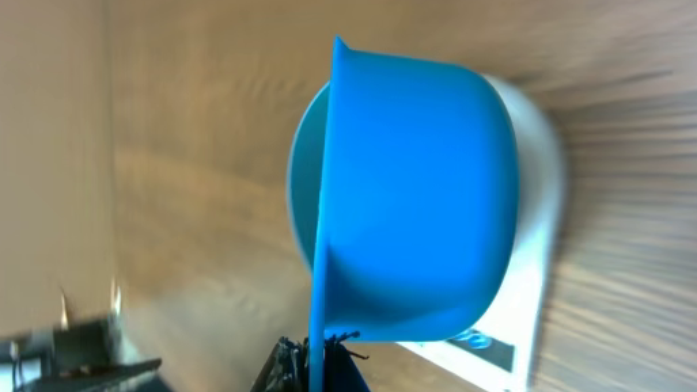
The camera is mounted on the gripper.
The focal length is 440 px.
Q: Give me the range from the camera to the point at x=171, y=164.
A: 69.0 centimetres.
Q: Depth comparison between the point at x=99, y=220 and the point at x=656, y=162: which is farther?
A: The point at x=99, y=220.
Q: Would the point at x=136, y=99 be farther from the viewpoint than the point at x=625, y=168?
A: Yes.
